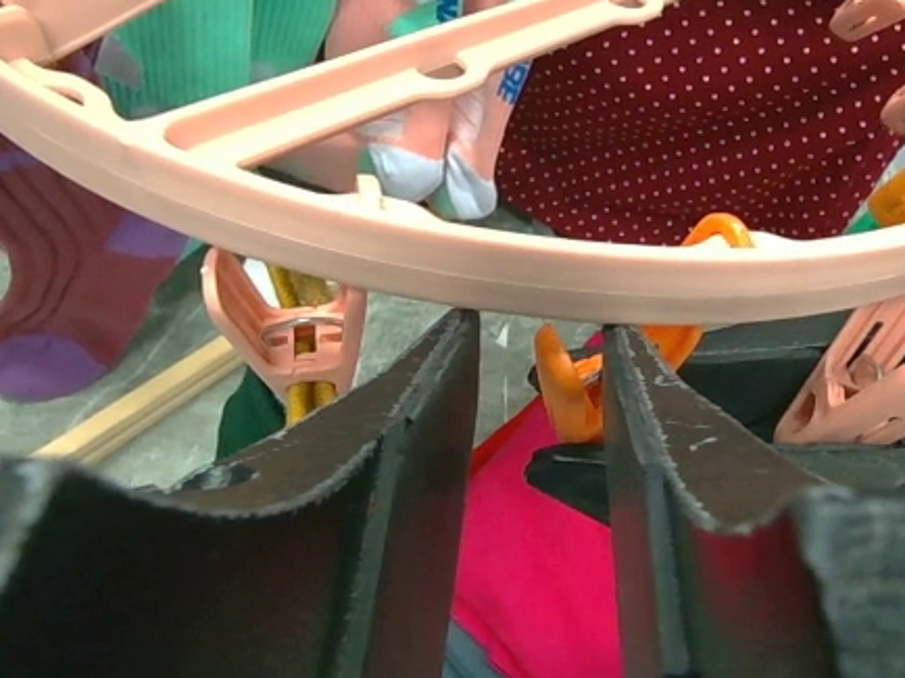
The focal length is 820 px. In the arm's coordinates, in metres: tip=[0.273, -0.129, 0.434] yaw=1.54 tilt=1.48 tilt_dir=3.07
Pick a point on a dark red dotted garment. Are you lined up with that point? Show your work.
Dark red dotted garment: pixel (743, 40)
Going straight down, the gripper lands at: (540, 329)
Offset right in the image ≈ 0.178 m
Offset up in the image ≈ 0.299 m
Image right, in the arm's axes = (cos(yaw), sin(yaw)) = (cos(1.54), sin(1.54)) = (0.031, 1.000)
Image up, in the arm's axes = (-sin(yaw), cos(yaw)) = (-1.000, 0.031)
Move = offset right × image right + offset up × image up = 0.178 × (0.031, 1.000) + 0.299 × (-1.000, 0.031) = (-0.293, 0.187) m
Goal = tip + move = (0.273, -0.129) + (-0.293, 0.187) = (-0.020, 0.058) m
Length of the move = √((-0.293)² + 0.187²) = 0.348 m
Lined up (within 0.02 m)? 0.348 ≥ 0.02, so no
